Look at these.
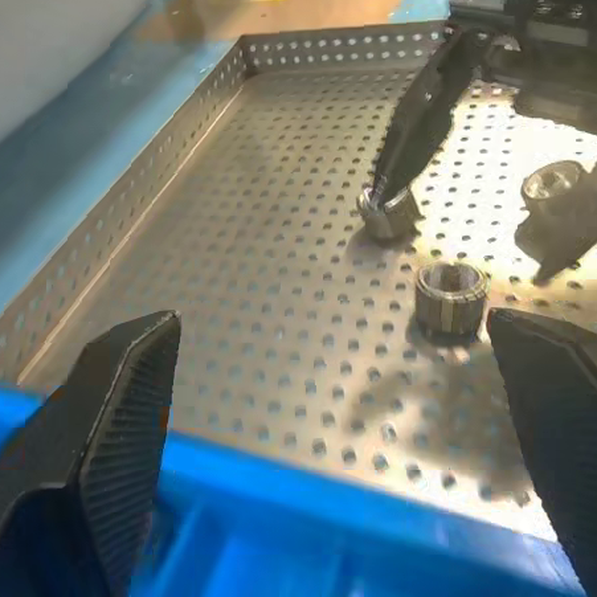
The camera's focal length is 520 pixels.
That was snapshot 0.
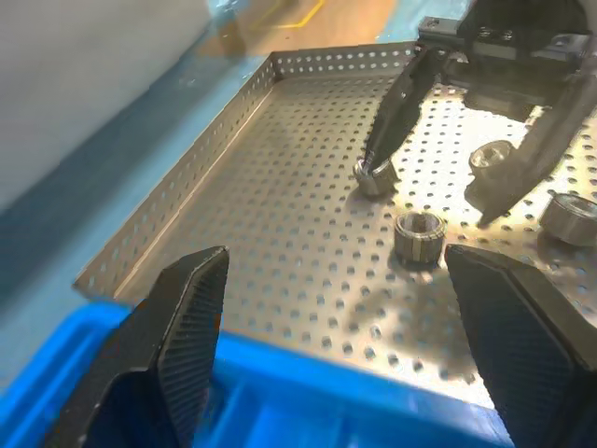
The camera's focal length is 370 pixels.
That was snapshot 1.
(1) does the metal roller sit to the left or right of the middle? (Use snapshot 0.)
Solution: Right
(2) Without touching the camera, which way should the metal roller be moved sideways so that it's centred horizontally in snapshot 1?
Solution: Left
